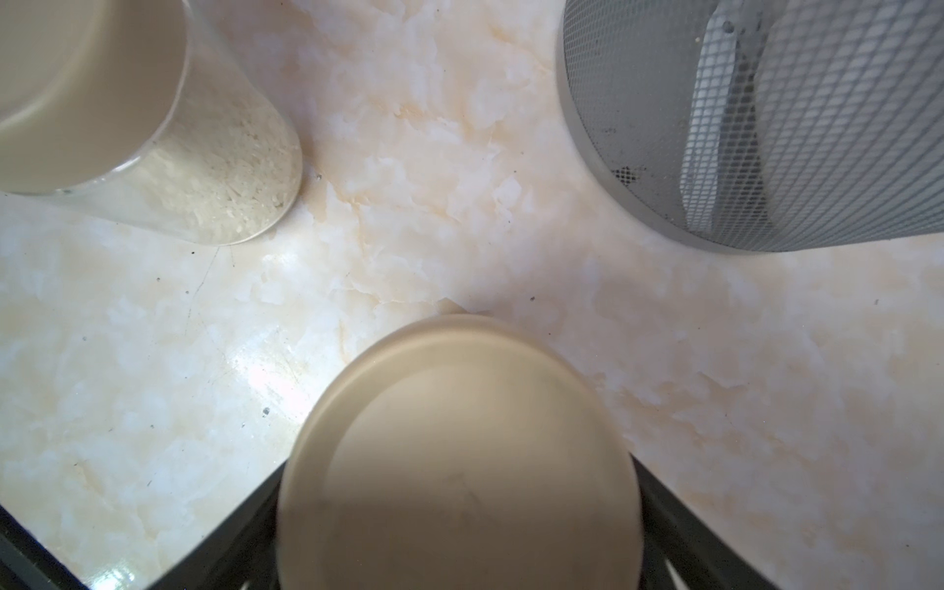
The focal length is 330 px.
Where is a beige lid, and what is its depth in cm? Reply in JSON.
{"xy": [460, 476], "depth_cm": 6.8}
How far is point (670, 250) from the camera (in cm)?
19.7
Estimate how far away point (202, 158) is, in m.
0.117
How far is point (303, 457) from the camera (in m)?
0.069
